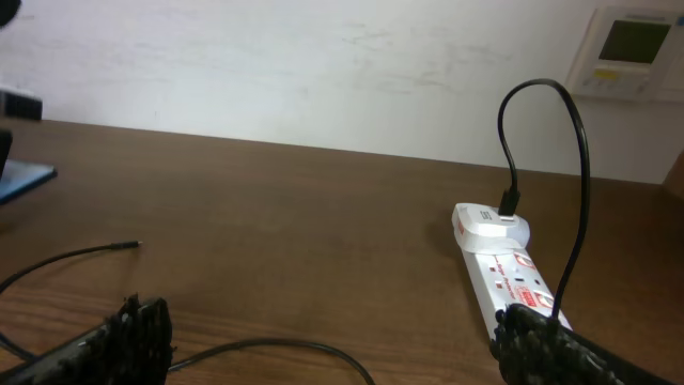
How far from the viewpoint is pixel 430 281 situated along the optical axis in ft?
1.16

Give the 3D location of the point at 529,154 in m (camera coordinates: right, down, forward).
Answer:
(0.339, -0.065, 0.613)

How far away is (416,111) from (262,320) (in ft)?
1.41

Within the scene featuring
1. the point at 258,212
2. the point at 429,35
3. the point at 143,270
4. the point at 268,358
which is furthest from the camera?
the point at 429,35

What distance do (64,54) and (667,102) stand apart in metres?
1.00

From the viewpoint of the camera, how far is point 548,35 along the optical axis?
1.698 ft

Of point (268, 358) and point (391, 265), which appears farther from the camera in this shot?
point (391, 265)

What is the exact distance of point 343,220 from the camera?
438 mm

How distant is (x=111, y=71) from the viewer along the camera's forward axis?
1.946 feet

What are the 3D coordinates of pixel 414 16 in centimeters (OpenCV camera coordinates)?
(11.3, -26.2, 51.8)

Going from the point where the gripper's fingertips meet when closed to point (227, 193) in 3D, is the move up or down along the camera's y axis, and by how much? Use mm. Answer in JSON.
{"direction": "up", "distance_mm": 32}

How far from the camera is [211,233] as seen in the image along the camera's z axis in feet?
1.29

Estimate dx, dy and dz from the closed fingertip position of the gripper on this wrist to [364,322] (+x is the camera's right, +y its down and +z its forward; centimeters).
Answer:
(2.3, 8.0, 20.9)

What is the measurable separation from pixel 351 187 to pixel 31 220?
1.267 feet

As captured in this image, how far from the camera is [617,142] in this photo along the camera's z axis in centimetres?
59.0

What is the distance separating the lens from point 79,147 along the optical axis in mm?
557

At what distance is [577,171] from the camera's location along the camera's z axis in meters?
0.62

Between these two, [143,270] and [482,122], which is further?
[482,122]

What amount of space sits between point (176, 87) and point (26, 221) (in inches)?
12.30

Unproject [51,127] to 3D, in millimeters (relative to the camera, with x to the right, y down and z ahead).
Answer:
(-516, -114, 617)

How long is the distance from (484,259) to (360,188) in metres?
0.21

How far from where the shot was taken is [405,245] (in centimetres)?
40.4

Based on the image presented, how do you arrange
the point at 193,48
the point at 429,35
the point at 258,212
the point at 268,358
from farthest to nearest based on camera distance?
1. the point at 193,48
2. the point at 429,35
3. the point at 258,212
4. the point at 268,358

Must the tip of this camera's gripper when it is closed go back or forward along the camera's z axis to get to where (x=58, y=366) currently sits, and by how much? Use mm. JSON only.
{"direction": "back", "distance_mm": 35}

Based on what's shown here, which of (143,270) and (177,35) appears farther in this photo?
(177,35)

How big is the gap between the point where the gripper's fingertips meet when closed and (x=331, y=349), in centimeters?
20.3

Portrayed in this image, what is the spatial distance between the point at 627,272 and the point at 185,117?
2.268ft
